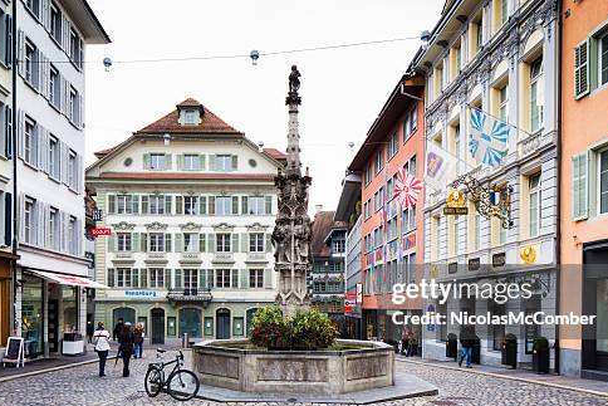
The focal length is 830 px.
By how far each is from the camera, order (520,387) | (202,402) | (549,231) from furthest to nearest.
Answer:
(549,231), (520,387), (202,402)

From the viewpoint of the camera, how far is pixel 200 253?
63.9 metres

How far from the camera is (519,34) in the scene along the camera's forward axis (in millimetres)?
27388

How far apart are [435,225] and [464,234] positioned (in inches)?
197

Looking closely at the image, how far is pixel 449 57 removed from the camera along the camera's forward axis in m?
36.5

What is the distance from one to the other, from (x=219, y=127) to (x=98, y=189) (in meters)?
10.4

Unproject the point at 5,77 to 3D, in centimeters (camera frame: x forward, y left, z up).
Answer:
(2886, 1035, 436)

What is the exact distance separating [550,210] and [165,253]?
43596 mm

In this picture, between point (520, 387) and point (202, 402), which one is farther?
point (520, 387)

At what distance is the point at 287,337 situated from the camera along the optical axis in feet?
60.0

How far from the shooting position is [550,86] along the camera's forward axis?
81.2ft

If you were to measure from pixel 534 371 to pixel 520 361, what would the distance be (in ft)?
8.67

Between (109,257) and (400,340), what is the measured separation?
87.6ft

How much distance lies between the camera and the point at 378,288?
54177 millimetres

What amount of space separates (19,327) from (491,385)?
17208 mm

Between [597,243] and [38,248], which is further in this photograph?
[38,248]

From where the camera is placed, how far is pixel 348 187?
2766 inches

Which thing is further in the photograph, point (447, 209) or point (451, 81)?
point (451, 81)

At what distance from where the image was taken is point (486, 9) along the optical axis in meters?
31.2

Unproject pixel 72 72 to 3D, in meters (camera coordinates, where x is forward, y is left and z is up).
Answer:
(37.84, 10.55, 5.94)

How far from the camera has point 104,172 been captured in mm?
64116

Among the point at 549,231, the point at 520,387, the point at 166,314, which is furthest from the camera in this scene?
the point at 166,314

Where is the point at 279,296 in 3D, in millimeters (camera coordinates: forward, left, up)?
(20906, 619, -2351)
